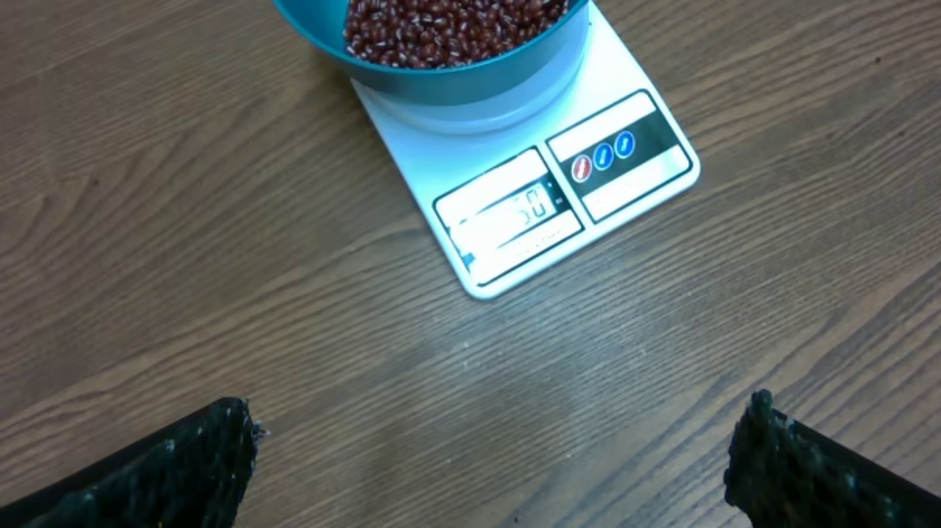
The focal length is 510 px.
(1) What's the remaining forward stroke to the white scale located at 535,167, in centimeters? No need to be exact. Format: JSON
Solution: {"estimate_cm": 20}
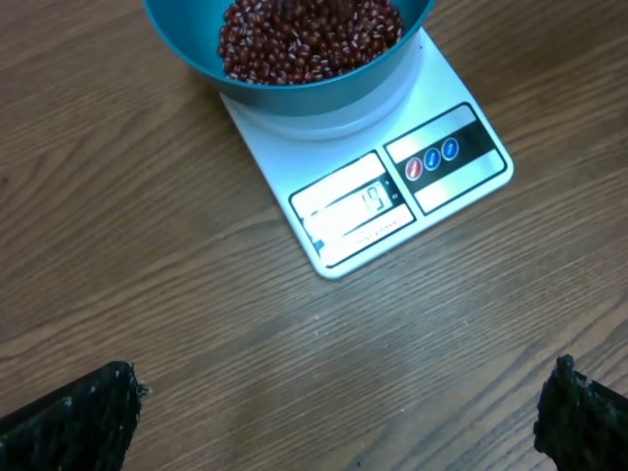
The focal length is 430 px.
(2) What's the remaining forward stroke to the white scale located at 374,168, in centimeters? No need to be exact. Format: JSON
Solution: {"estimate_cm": 21}
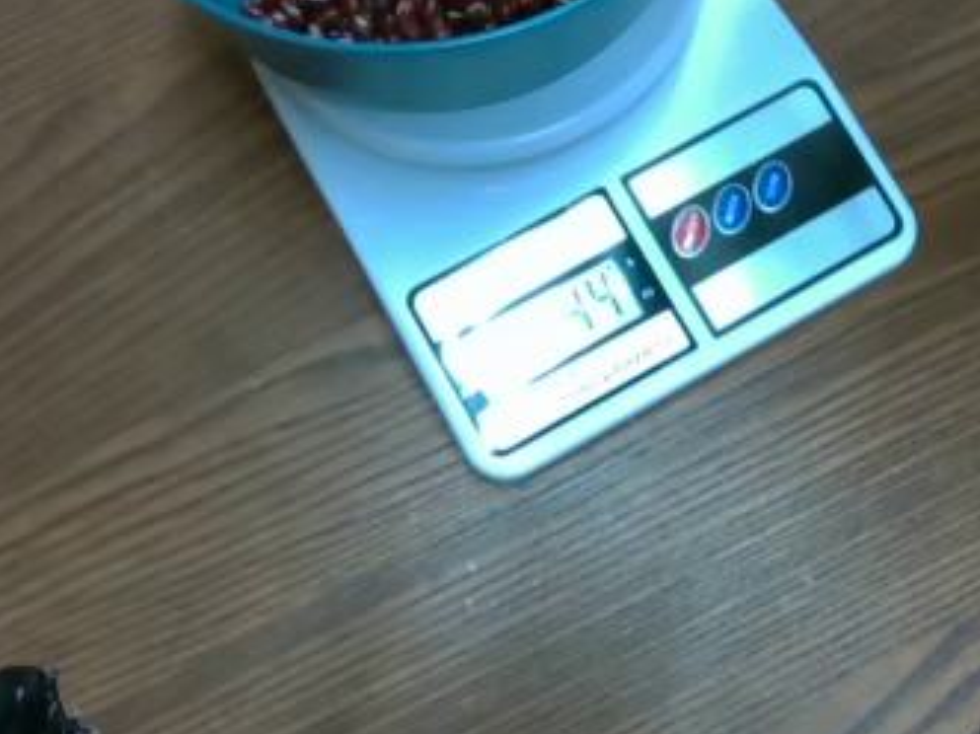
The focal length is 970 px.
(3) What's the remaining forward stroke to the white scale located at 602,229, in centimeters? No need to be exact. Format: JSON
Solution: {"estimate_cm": 20}
